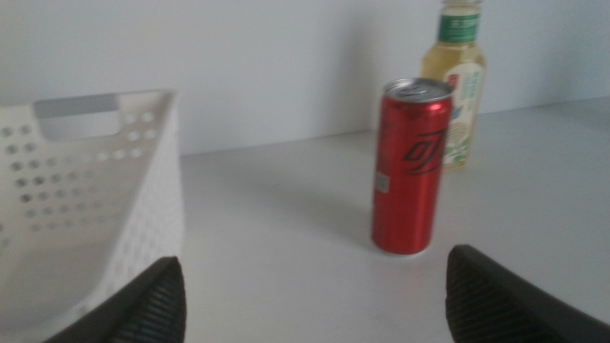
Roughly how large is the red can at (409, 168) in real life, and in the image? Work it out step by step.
Physical size ≈ 15.3 cm
Opposite edges: (400, 254), (419, 79)
Apparent size = √((419 - 400)² + (254 - 79)²) = 176 px
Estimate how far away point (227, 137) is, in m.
0.598
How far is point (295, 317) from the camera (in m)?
0.334
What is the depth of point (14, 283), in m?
0.371
